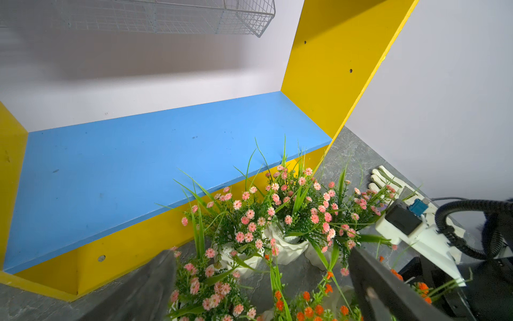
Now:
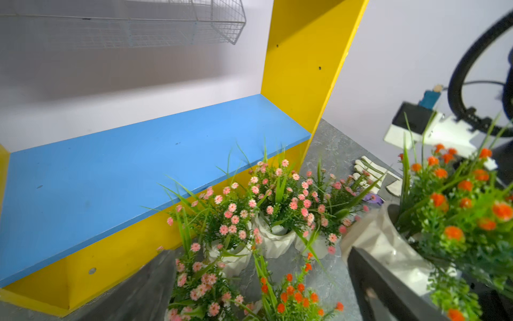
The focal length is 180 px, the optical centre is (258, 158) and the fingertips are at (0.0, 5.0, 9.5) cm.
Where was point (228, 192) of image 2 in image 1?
[248, 197]
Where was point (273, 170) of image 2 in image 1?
[293, 177]
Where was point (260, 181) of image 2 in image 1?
[280, 188]
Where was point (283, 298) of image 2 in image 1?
[300, 318]
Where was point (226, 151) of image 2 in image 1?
[244, 151]
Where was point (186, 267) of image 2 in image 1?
[198, 271]
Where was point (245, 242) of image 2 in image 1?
[259, 250]
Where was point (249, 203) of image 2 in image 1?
[268, 211]
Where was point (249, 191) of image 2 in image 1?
[267, 197]
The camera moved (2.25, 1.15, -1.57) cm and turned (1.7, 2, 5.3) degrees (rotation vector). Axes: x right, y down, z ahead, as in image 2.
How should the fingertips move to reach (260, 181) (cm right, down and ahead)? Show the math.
Same point in image 1: (280, 188)
Lens distortion: small, but non-square pixels can throw off triangulation
Depth by eye: about 29.5 cm
Right of the camera: about 0.4 cm
Down from the camera: about 3.6 cm
From the fingertips = (right, down, depth) - fingertips = (0.4, 3.6, 29.5) - (0.0, 5.0, 9.5) = (0.4, -1.4, 20.0) cm
Between the fingers? no
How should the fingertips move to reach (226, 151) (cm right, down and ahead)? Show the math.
Same point in image 1: (244, 151)
Lens distortion: small
Without the rotation = (244, 151) rotated by (-1.7, -2, -5.3) degrees = (237, 158)
Shift in x = 237 - 226 = 11 px
Pixels from centre = 237 - 258 = -21 px
Depth = (focal length * move right - pixels from centre * move ahead) / shift = (180 * 2.25 - (-21) * (-1.57)) / 11 = (405 - 32.97) / 11 = 372.03 / 11 = 33.8 cm
Right of the camera: about -5.9 cm
Down from the camera: about -1.2 cm
From the fingertips = (right, down, depth) - fingertips = (-5.9, -1.2, 33.8) - (0.0, 5.0, 9.5) = (-5.9, -6.2, 24.3) cm
Between the fingers? no
